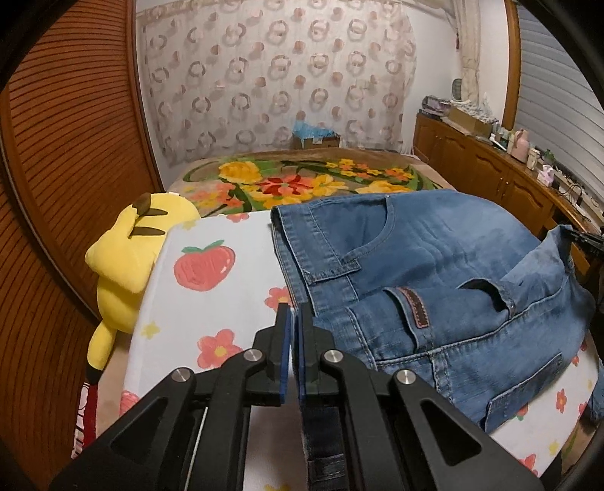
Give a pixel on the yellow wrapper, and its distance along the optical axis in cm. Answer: I can't answer that: there isn't a yellow wrapper in the photo.
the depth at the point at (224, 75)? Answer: 128.1 centimetres.
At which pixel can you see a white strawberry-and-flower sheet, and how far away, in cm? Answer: (211, 272), 24.3 centimetres
